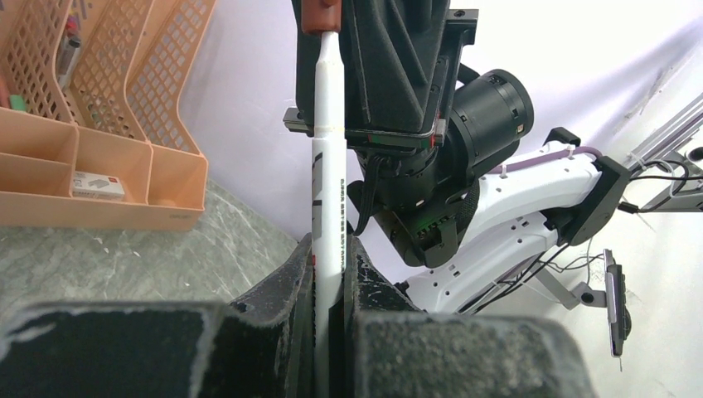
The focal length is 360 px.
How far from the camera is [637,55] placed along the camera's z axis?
2.209 feet

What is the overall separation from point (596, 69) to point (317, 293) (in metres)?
0.803

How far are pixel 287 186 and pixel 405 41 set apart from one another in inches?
23.56

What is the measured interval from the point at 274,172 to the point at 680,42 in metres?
0.808

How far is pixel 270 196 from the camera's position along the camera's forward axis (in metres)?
0.726

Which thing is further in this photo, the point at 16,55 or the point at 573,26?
the point at 573,26

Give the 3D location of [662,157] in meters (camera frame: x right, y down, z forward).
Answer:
(0.572, -0.079, 0.648)

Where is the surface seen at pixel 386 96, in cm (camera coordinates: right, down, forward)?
(1.4, -4.0, 13.6)

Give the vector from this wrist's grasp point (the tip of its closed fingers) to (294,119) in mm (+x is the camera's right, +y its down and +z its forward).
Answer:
(-21, -57, 26)

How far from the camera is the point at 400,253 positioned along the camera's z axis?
299 millimetres

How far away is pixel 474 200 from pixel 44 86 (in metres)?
0.497

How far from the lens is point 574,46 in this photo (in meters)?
0.658

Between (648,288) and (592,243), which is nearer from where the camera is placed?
(592,243)

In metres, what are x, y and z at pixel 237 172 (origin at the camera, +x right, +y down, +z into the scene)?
(-0.223, -0.058, 0.706)

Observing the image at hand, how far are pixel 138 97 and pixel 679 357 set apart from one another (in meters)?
1.740

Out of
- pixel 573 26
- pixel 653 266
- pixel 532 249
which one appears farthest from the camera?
pixel 653 266

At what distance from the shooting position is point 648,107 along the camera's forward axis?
0.713 metres

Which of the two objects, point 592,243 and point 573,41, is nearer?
point 573,41

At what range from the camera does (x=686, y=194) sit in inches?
22.63

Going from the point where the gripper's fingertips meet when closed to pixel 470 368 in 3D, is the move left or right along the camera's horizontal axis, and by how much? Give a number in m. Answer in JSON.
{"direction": "right", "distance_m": 0.017}

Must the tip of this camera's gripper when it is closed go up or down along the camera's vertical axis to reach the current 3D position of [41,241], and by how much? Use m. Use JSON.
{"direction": "down", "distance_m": 0.022}

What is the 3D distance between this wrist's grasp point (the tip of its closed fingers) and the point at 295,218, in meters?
0.605

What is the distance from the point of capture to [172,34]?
0.572 meters

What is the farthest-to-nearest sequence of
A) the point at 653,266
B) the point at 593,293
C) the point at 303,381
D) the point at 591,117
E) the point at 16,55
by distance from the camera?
the point at 653,266
the point at 593,293
the point at 591,117
the point at 16,55
the point at 303,381

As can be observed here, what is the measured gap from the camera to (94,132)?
1.262 ft

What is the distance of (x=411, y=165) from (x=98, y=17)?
0.571 m

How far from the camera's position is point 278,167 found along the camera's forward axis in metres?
0.703
